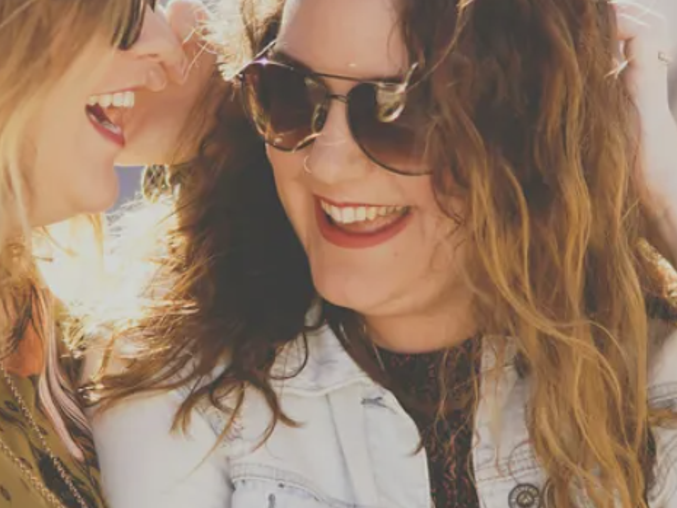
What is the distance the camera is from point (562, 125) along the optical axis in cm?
219

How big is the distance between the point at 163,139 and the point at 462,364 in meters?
0.58

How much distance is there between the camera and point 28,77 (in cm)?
178

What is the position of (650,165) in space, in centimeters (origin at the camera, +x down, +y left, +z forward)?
(-13, -47, 232)

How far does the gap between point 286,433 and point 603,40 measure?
73 centimetres

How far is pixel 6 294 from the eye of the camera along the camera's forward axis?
2.10 metres

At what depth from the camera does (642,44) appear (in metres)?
2.27

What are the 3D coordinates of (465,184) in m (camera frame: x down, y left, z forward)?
(-0.10, -0.18, 2.17)

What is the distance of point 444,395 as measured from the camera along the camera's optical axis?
2.33 meters

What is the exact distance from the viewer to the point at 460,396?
2.35m

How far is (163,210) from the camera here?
99.0 inches

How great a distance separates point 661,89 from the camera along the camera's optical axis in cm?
229

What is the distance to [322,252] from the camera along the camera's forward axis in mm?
2235

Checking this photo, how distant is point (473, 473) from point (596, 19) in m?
0.69

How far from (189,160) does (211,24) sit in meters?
0.22

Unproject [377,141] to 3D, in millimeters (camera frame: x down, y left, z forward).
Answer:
(-153, -54, 2117)

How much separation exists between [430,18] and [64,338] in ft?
2.44

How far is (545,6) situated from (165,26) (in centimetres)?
53
